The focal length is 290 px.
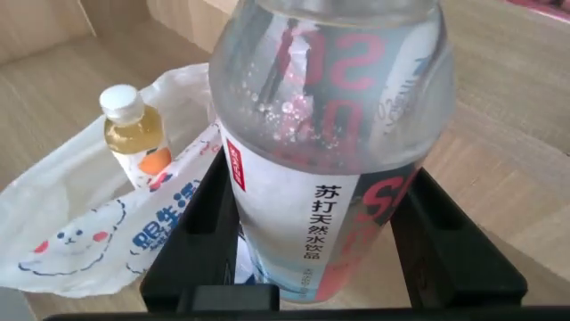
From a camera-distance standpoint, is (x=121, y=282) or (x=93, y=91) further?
(x=93, y=91)

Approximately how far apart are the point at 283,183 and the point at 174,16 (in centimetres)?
75.1

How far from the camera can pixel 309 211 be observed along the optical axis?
0.241 feet

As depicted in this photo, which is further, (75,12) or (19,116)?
(75,12)

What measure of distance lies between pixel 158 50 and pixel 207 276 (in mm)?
717

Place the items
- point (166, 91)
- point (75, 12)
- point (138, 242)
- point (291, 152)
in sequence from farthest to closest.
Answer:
point (75, 12), point (166, 91), point (138, 242), point (291, 152)

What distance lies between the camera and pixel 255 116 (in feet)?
0.214

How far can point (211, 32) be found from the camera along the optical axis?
625mm

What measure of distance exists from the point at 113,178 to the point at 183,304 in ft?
1.381

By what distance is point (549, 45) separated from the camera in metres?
0.249

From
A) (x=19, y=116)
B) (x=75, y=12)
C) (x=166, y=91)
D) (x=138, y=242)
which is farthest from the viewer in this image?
(x=75, y=12)

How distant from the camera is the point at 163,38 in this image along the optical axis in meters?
0.703

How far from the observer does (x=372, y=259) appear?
0.402 m

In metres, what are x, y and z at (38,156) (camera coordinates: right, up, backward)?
(-0.396, 0.004, -0.467)

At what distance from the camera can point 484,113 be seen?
184mm

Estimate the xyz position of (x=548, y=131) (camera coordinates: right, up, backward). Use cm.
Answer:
(16.1, 1.7, -17.8)

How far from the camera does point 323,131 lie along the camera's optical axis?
0.062 m

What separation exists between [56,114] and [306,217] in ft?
2.043

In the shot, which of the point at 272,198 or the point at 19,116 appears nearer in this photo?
the point at 272,198

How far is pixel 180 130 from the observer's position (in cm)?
47.5

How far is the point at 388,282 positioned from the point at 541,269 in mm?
223

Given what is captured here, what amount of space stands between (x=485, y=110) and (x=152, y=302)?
0.685 ft

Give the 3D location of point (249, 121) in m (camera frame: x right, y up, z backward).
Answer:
(-0.008, 0.008, -0.066)
